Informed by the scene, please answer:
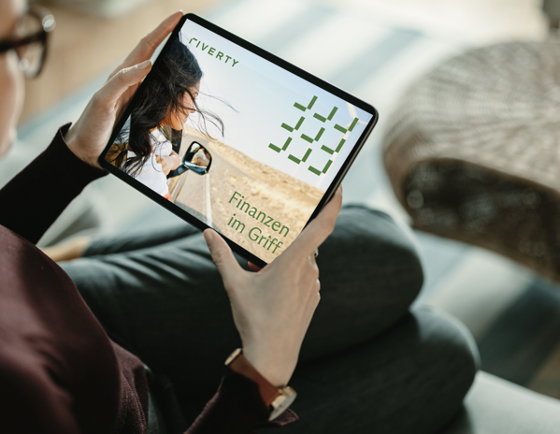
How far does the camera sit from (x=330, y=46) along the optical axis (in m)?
2.34

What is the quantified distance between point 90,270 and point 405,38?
1845 millimetres

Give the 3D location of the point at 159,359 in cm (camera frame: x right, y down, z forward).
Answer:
(-17, 20, 85)

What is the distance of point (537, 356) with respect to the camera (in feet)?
4.35

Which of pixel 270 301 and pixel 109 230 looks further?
pixel 109 230

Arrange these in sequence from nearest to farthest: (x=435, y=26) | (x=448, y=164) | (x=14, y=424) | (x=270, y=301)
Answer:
(x=14, y=424) → (x=270, y=301) → (x=448, y=164) → (x=435, y=26)

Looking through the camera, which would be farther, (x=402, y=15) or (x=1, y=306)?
(x=402, y=15)

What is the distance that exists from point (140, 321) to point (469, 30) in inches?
81.5

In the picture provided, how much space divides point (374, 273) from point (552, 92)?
0.81m

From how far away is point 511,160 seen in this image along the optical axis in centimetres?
127

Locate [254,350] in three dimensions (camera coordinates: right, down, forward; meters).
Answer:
(-0.03, 0.13, 0.61)

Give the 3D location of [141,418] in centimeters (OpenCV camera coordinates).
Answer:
(-16, 23, 71)

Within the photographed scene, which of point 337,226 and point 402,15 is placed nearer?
point 337,226

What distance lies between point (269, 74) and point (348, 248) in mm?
301

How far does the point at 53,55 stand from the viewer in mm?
2376

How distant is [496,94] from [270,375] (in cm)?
107

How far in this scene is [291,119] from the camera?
2.32ft

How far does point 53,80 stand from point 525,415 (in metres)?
2.00

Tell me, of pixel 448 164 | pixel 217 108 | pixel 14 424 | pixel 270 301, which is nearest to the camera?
pixel 14 424

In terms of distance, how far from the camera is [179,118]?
736 millimetres

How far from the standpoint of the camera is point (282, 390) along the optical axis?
623 millimetres

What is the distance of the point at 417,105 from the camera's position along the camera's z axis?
1467 millimetres

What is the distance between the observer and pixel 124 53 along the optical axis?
2403 millimetres
